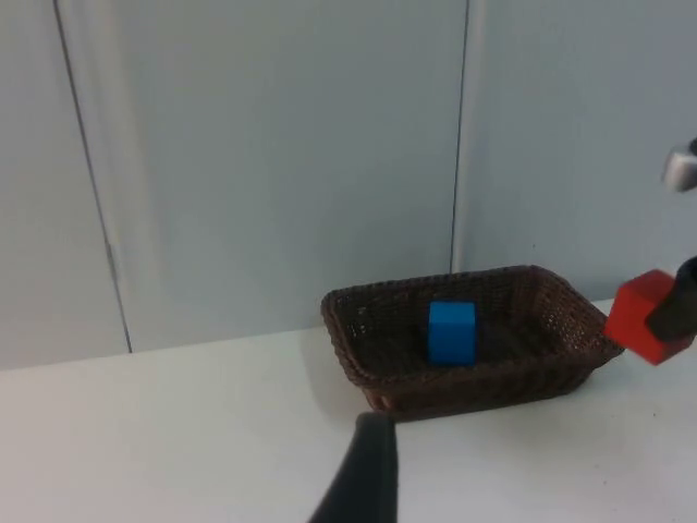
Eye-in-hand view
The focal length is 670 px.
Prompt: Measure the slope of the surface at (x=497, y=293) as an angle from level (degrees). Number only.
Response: 76

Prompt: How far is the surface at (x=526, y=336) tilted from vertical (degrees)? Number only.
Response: 88

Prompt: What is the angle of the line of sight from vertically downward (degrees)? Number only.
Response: 63

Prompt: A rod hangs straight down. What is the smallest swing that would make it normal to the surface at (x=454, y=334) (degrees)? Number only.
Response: 87

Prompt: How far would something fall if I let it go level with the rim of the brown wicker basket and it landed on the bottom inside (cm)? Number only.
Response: 5.8

